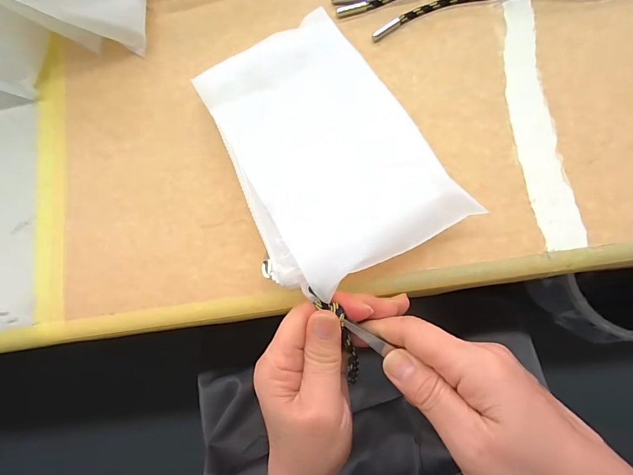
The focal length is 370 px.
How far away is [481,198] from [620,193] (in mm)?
94

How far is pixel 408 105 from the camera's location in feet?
0.923

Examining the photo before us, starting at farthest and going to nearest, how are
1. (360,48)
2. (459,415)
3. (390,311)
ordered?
(360,48) > (390,311) > (459,415)

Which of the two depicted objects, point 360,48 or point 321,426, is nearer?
point 321,426

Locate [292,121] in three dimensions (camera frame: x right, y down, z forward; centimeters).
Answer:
(-1.6, -7.9, 25.3)

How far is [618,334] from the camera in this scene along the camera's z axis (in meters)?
0.688

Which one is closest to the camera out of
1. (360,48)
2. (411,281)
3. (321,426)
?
(321,426)

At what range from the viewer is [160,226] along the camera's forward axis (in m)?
0.282

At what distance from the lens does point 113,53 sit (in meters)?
0.315

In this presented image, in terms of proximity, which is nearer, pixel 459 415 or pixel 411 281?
pixel 459 415

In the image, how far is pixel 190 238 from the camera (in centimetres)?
27.7

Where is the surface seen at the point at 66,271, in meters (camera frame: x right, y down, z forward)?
(-0.190, 0.026, 0.283)

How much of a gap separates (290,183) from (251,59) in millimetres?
109

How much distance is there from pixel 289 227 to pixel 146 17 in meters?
0.235

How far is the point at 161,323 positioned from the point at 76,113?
0.192m

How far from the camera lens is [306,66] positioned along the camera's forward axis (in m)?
0.269

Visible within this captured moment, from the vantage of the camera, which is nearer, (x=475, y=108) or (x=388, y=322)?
(x=388, y=322)

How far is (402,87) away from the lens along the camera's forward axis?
11.21 inches

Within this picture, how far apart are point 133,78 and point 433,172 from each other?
0.258 metres

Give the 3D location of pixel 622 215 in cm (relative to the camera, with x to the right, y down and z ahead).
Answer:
(21.1, -1.5, 25.1)

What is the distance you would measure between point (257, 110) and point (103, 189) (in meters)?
0.141

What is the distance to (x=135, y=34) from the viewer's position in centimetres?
30.1

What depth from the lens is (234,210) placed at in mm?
277
